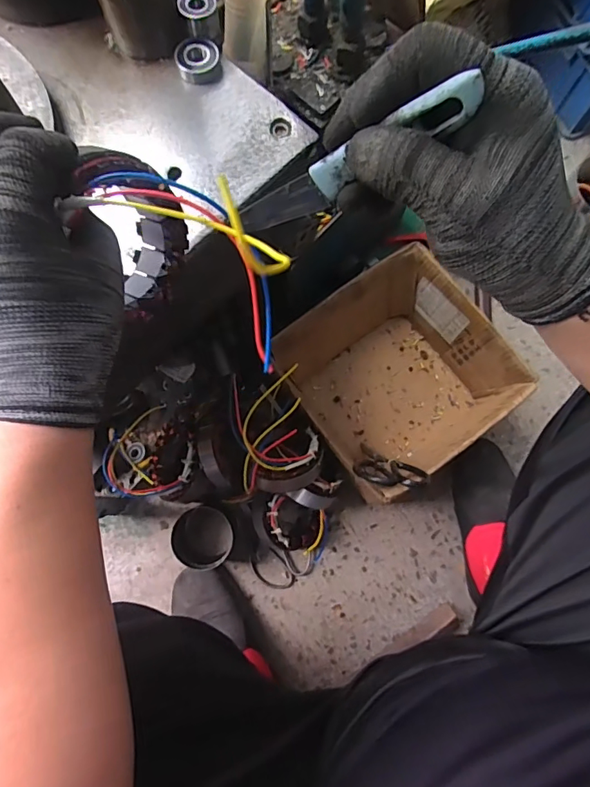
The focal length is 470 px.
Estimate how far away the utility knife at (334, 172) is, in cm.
25.3
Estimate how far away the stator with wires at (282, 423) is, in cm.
62.0
